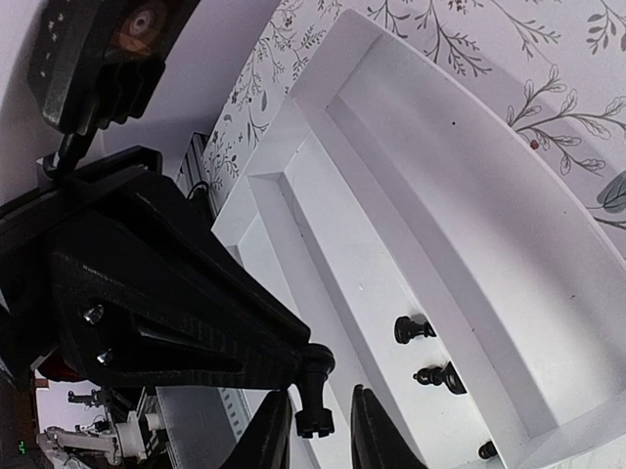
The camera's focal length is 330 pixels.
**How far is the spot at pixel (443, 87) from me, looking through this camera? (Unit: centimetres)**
17.1

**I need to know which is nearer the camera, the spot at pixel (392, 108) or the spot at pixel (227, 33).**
spot at pixel (392, 108)

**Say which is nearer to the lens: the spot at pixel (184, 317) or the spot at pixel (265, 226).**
spot at pixel (184, 317)

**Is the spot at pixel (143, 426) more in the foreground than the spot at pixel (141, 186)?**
no

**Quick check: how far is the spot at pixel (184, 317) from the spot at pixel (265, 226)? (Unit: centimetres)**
17.0

